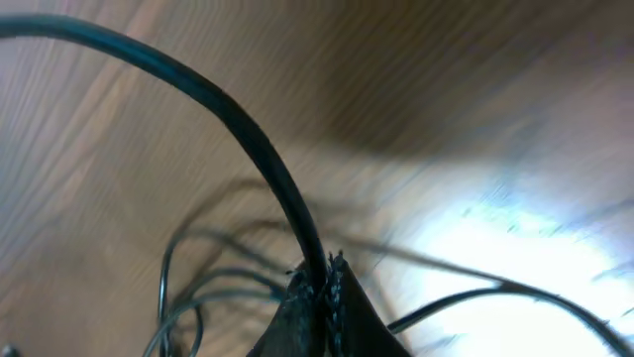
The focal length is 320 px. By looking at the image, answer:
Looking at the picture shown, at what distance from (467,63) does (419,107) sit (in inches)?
1.02

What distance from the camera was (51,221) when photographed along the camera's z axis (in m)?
0.283

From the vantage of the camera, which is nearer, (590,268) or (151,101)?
(590,268)

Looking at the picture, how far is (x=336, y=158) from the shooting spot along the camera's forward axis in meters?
0.167

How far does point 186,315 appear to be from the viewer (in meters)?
0.236

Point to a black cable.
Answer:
[248,139]

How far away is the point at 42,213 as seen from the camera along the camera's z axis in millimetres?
286

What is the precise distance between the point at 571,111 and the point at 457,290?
92 millimetres

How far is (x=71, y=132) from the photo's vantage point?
0.811 feet

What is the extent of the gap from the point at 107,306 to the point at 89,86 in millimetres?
183

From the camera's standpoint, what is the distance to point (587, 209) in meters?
0.129

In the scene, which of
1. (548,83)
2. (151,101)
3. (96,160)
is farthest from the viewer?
(96,160)

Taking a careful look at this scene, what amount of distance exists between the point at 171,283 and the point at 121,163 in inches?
3.74

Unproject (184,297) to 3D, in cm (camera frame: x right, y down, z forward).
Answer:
(-9.4, 8.8, 23.3)

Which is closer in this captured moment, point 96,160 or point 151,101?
point 151,101

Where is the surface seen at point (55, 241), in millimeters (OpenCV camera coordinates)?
(-232, 58, 285)

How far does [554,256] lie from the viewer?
0.137 metres

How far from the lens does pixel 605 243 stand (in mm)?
129
